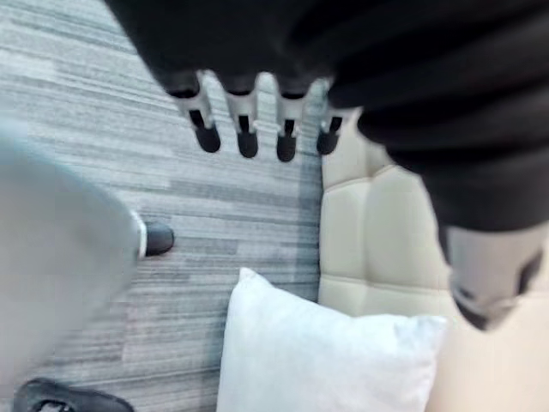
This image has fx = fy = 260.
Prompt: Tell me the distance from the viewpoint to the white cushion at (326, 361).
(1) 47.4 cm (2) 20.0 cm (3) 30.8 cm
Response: 3

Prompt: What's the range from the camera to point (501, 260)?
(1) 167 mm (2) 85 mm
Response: 2

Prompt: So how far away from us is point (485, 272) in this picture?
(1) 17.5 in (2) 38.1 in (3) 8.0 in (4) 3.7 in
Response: 4

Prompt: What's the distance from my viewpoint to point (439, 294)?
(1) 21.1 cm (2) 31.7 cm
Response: 2

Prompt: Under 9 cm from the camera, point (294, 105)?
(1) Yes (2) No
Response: 2

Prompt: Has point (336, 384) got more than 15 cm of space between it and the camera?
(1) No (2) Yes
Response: 2

